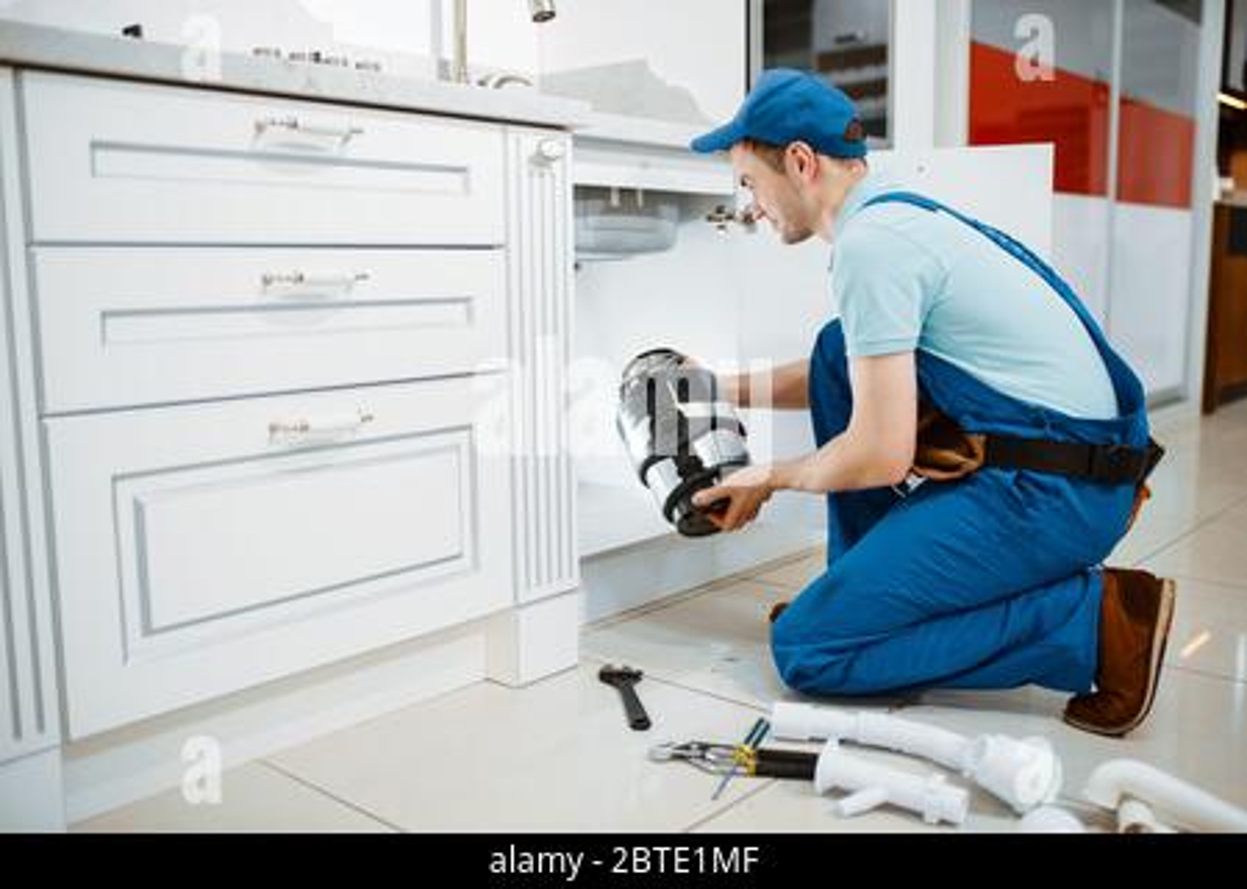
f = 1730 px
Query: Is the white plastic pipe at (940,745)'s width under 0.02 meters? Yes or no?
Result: No.
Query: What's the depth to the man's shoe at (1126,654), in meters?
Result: 2.573
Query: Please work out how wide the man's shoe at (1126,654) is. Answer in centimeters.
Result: 9.5
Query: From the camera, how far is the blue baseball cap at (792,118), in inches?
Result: 101.6
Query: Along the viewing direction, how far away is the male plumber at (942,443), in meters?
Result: 2.652
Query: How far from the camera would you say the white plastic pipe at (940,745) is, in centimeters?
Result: 241.2
